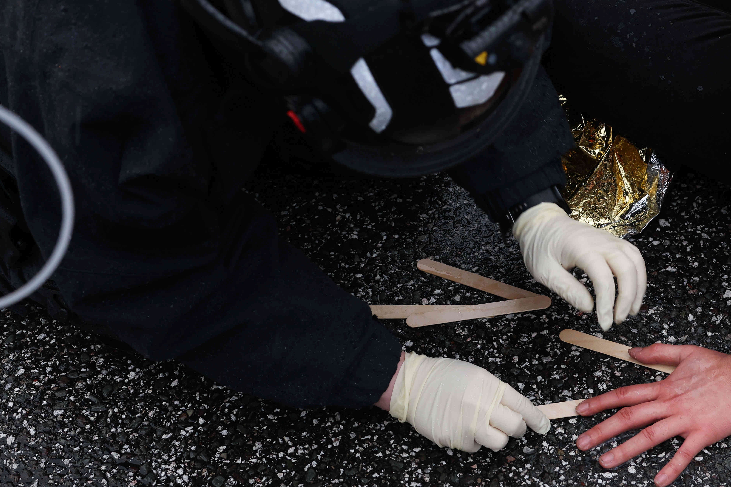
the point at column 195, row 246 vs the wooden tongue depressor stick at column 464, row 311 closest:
The point at column 195, row 246.
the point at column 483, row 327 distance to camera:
5.0 ft.
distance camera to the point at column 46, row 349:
5.1 ft.
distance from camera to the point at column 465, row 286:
5.2 ft.
